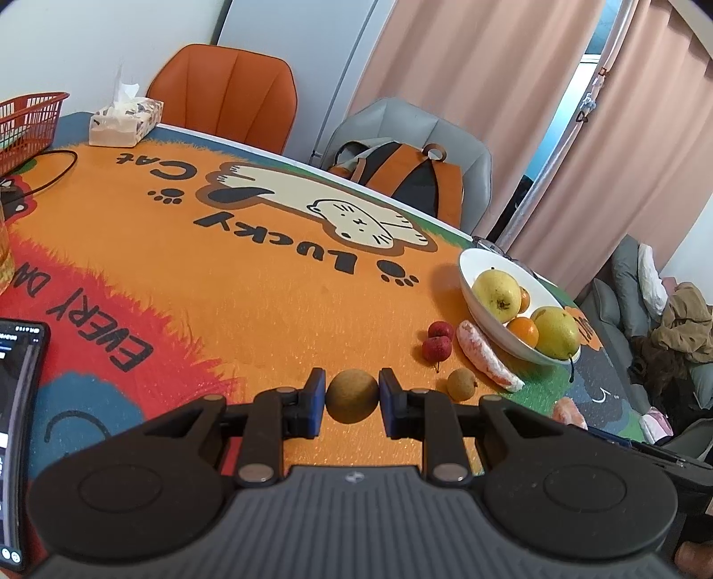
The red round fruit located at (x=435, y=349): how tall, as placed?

2.5 cm

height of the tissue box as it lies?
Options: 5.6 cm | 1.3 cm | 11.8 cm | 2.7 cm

5.6 cm

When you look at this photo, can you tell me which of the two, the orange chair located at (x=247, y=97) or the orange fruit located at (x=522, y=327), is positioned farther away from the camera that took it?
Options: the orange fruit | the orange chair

the orange chair

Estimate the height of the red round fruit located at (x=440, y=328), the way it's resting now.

2.3 cm

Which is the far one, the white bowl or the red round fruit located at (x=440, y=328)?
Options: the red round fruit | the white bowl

the white bowl

